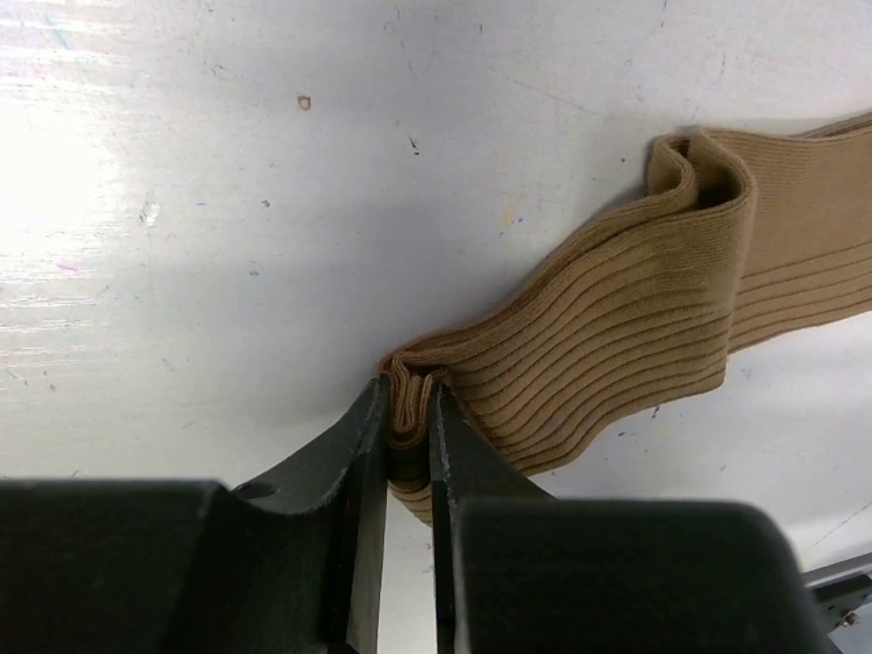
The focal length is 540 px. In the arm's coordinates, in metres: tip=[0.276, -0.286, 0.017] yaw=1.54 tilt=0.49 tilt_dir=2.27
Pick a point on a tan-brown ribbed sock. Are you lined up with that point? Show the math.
Tan-brown ribbed sock: pixel (745, 244)
Going straight down, the gripper lands at: (412, 393)
Gap right in the picture ≈ 0.096 m
Gap up in the picture ≈ 0.036 m
Picture right, in the arm's axes = (cos(yaw), sin(yaw)) = (cos(1.54), sin(1.54)) = (0.031, 1.000)
Picture up, in the arm's axes = (-sin(yaw), cos(yaw)) = (-1.000, 0.031)
Move = gap right · picture right + gap up · picture up = 0.096 · (0.031, 1.000) + 0.036 · (-1.000, 0.031) = (-0.033, 0.097) m
Target = tip + move = (0.276, -0.286) + (-0.033, 0.097) = (0.243, -0.189) m
Distance to move = √((-0.033)² + 0.097²) = 0.102 m
Lined up (within 0.02 m)? 0.102 ≥ 0.02, so no
